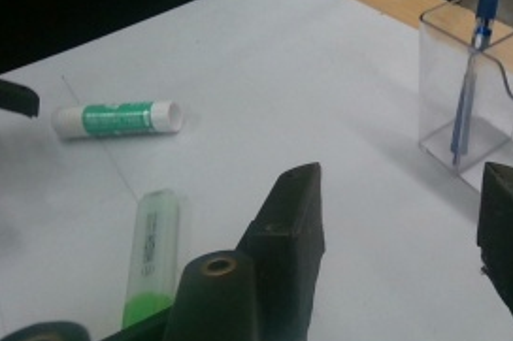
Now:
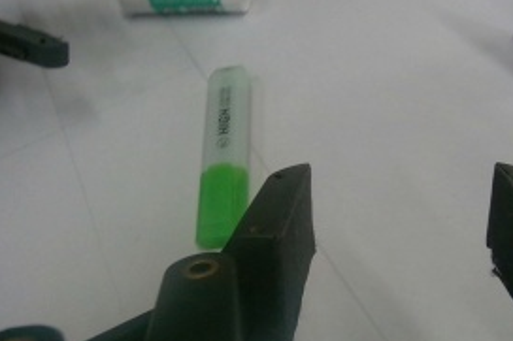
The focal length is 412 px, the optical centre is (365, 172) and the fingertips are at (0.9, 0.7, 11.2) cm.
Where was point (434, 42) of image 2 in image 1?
[348, 153]
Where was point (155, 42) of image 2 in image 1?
[89, 165]
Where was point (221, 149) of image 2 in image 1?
[145, 278]
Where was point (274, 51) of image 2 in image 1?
[203, 169]
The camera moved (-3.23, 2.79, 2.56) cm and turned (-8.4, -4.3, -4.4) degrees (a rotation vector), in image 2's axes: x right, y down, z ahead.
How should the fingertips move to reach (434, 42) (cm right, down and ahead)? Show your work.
In image 1: (348, 153)
Lens distortion: small
With the camera's turn undone = (348, 153) rotated by (8.4, 4.3, 4.4) degrees = (383, 92)
Disparity in x = 383 − 434 = -51 px
Pixels from centre = 383 − 365 = 18 px
Depth = (focal length × move right − pixels from centre × move ahead) ÷ disparity = (412 × (-3.23) − 18 × 2.56) ÷ (-51) = (-1330.76 − 46.08) ÷ (-51) = -1376.84 ÷ (-51) = 27.0 cm
Right of the camera = (x − centre x) × depth ÷ focal length = (434 − 365) × 27.0 ÷ 412 = 4.5 cm
Down from the camera = (y − centre y) × depth ÷ focal length = (42 − 172) × 27.0 ÷ 412 = -8.5 cm
Offset = (right, down, depth) − fingertips = (4.5, -8.5, 27.0) − (0.9, 0.7, 11.2) = (3.6, -9.2, 15.8) cm
Between the fingers? no
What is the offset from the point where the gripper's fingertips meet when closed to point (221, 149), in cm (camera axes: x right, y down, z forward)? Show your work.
In image 1: (145, 278)
Lens distortion: small
With the camera's turn undone = (145, 278) rotated by (8.4, 4.3, 4.4) degrees = (183, 198)
Disparity in y = 198 − 149 = 49 px
Pixels from centre = 198 − 172 = 26 px
Depth = (focal length × move down − pixels from centre × move ahead) ÷ disparity = (412 × 2.79 − 26 × 2.56) ÷ 49 = (1149.48 − 66.56) ÷ 49 = 1082.92 ÷ 49 = 22.1 cm
Right of the camera = (x − centre x) × depth ÷ focal length = (221 − 365) × 22.1 ÷ 412 = -7.7 cm
Down from the camera = (y − centre y) × depth ÷ focal length = (149 − 172) × 22.1 ÷ 412 = -1.2 cm
Offset = (right, down, depth) − fingertips = (-7.7, -1.2, 22.1) − (0.9, 0.7, 11.2) = (-8.6, -1.9, 10.9) cm
Between the fingers? no
